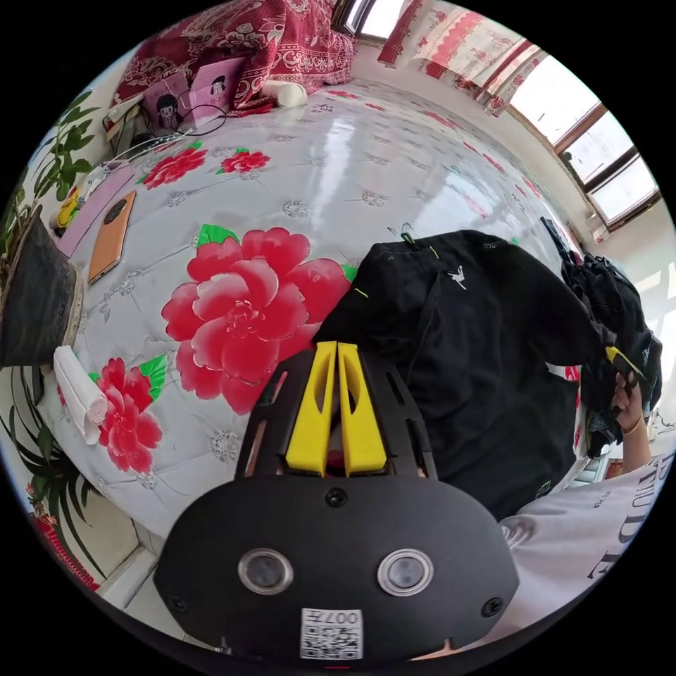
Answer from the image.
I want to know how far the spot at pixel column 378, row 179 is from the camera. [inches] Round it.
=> 13 inches
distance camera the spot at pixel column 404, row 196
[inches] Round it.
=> 13 inches
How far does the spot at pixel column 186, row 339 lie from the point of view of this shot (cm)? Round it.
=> 21 centimetres
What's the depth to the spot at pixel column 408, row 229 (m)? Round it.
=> 0.31 metres
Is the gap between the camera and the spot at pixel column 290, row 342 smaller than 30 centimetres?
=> yes
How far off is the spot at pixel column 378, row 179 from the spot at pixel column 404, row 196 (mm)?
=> 68 millimetres
